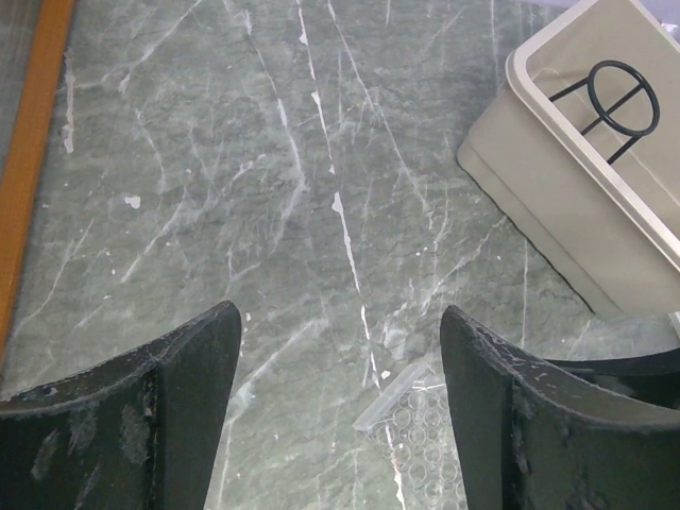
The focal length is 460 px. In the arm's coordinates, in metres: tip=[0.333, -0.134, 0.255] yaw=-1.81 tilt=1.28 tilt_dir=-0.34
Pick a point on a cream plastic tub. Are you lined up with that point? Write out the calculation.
Cream plastic tub: at (661, 228)
Going straight down, the gripper lands at: (251, 385)
Error right in the picture ≈ 0.290 m
Error up in the picture ≈ 0.117 m
Picture right, in the arm's axes = (cos(yaw), sin(yaw)) = (cos(-1.81), sin(-1.81)) = (-0.237, -0.972)
Picture up, in the arm's axes = (-sin(yaw), cos(yaw)) = (0.972, -0.237)
Move = error right × picture right + error up × picture up = 0.290 × (-0.237, -0.972) + 0.117 × (0.972, -0.237) = (0.045, -0.310) m
Goal = tip + move = (0.333, -0.134) + (0.045, -0.310) = (0.378, -0.444) m
Distance to move = √(0.045² + (-0.310)²) = 0.313 m
Lined up (within 0.02 m)? 0.313 ≥ 0.02, so no
